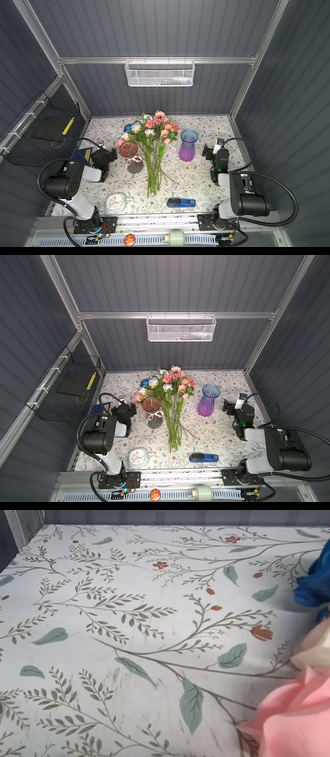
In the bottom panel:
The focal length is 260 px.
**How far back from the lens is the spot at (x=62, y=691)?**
Roughly 0.176 metres

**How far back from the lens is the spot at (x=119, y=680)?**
Roughly 0.186 metres

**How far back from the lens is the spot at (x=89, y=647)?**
Roughly 0.208 metres

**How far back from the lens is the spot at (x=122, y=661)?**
Roughly 0.200 metres

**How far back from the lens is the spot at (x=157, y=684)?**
Roughly 0.187 metres

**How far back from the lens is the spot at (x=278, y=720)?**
Roughly 0.131 metres

